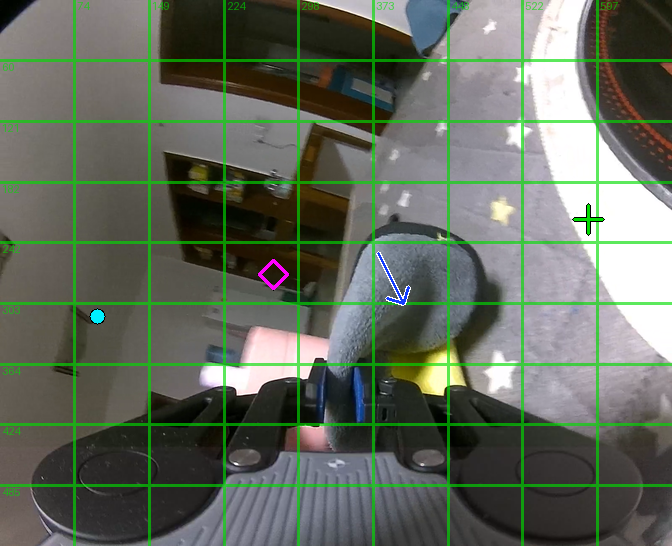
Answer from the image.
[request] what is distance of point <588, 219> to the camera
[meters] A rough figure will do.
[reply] 0.1 metres
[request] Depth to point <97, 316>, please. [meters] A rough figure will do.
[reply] 2.8 metres
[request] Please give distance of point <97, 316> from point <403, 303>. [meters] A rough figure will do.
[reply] 3.8 metres
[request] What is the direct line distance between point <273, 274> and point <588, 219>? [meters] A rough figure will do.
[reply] 4.4 metres
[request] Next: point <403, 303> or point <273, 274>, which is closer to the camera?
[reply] point <403, 303>
